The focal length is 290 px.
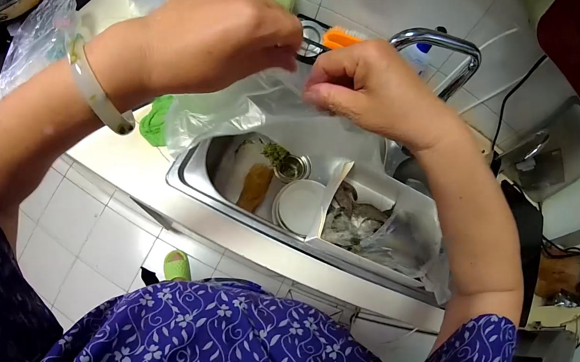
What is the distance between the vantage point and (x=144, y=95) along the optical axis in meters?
0.158

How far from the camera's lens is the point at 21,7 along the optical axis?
1.285 ft

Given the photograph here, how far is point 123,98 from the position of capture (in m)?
0.152

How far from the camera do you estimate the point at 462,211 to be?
21.6cm

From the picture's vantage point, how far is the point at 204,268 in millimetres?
1188

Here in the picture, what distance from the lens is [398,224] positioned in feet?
1.737

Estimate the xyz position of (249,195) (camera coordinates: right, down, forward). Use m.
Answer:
(-0.101, 0.036, 0.727)

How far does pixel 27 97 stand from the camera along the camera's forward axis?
0.381ft

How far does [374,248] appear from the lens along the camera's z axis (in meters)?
0.498

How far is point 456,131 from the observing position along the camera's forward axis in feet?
0.624
